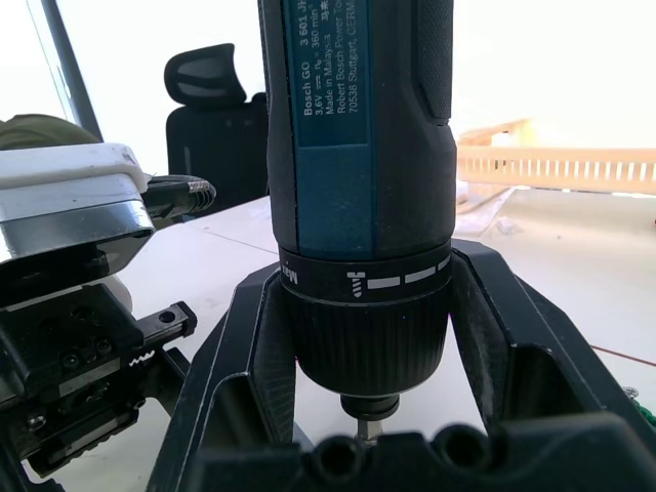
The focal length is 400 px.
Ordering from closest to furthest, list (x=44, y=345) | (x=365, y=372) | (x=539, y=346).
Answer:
1. (x=539, y=346)
2. (x=365, y=372)
3. (x=44, y=345)

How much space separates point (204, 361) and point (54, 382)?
0.083 metres

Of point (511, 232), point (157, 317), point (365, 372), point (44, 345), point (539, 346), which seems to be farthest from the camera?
point (511, 232)

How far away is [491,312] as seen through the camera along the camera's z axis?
6.5 cm

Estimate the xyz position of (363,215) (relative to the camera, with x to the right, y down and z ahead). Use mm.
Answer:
(6, -5, 69)

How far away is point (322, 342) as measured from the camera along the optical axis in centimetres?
8.0

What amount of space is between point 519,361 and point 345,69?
0.173 feet

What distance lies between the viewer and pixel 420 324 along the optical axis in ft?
0.259

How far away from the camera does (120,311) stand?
0.139m

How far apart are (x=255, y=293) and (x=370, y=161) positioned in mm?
34

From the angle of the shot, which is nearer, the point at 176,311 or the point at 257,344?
the point at 257,344

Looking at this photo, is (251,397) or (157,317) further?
(157,317)

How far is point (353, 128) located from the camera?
66 millimetres

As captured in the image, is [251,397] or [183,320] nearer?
[251,397]

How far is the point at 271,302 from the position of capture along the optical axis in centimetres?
7.8

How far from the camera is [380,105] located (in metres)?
0.065

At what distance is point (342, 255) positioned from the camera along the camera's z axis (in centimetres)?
7.1

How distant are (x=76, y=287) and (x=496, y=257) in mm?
125

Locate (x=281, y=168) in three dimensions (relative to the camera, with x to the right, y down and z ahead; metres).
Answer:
(-0.008, -0.013, 0.073)

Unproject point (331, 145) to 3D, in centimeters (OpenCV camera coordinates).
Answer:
(0.1, -1.6, 6.7)

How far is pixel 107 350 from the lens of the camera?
12.8 cm

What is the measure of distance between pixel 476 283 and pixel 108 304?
0.397 ft
